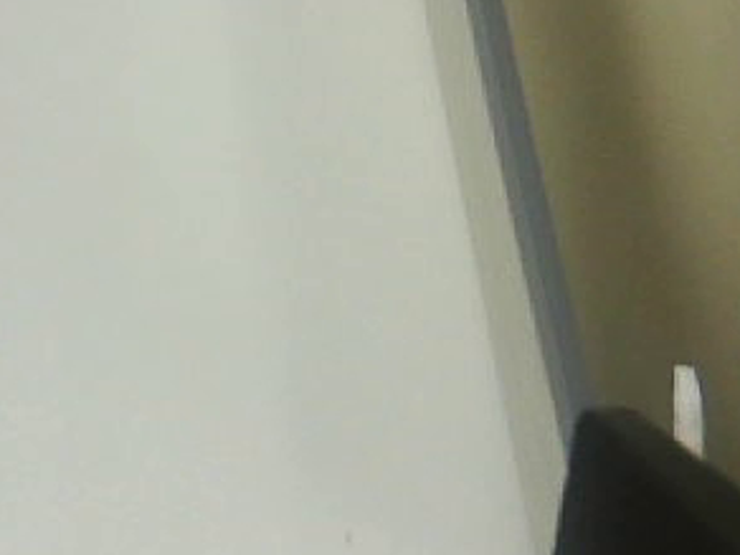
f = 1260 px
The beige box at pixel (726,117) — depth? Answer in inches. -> Roughly 19.7 in.
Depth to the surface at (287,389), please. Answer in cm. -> That's 48.2 cm.
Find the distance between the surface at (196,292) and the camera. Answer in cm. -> Looks like 48.8 cm.
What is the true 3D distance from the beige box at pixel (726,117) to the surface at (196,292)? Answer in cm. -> Roughly 21.2 cm in a straight line.
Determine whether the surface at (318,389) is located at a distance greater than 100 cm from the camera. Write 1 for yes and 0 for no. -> 0
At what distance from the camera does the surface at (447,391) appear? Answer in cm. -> Its depth is about 48.4 cm.
